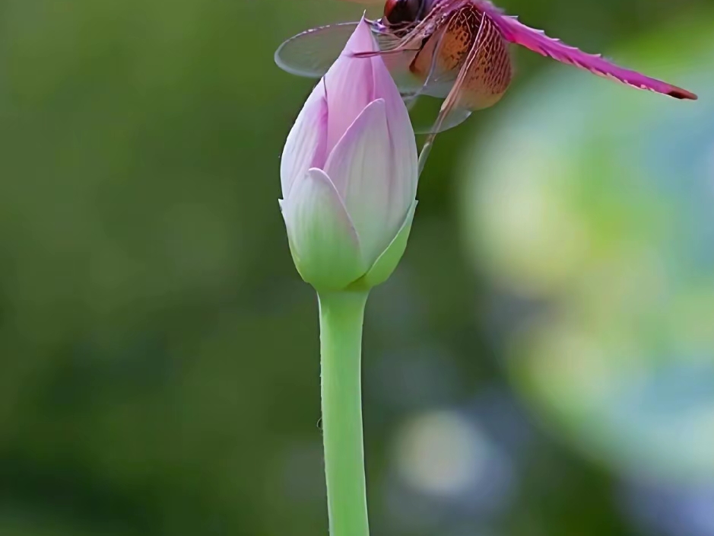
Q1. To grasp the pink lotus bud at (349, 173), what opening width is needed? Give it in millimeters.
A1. Roughly 16 millimeters.

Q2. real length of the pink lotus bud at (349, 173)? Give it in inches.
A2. Roughly 1.3 inches.

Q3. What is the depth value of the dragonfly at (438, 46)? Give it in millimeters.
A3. Roughly 245 millimeters.

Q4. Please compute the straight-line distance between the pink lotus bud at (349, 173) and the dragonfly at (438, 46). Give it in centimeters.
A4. Roughly 2.9 centimeters.

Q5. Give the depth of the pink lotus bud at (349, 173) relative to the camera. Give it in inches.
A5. Roughly 8.8 inches.

